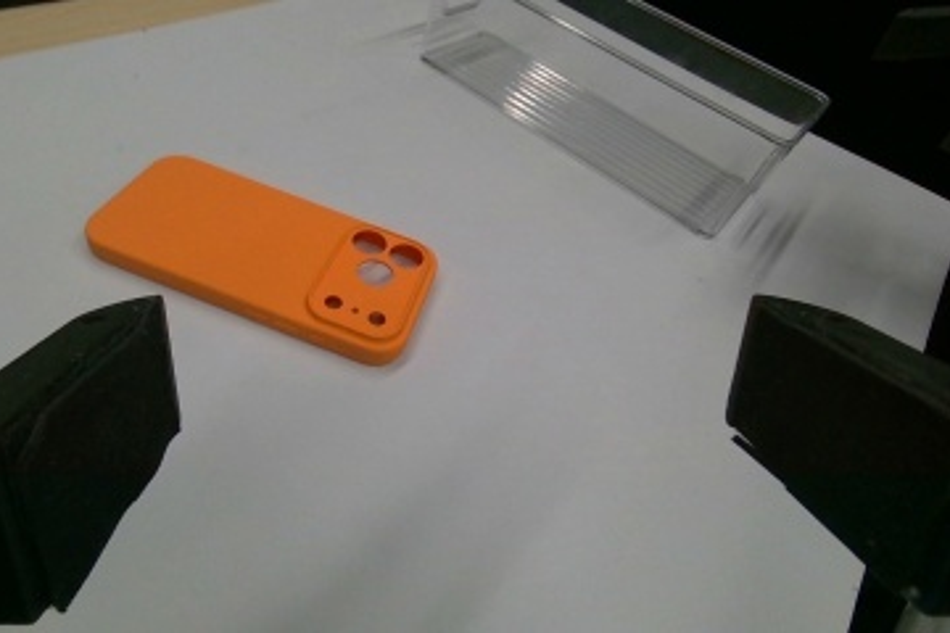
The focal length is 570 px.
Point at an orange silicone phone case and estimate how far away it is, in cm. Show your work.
Position in the image: (317, 272)
Endpoints: (118, 196), (418, 313)
Apparent size = sqrt((418 - 118)^2 + (313 - 196)^2) = 322 px
Actual size: about 14.8 cm
Distance from the camera = focal length * actual size / apparent size = 570 * 14.8 / 322 = 26.2 cm
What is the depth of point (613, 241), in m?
0.341
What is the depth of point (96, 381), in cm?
7.1
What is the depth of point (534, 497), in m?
0.223
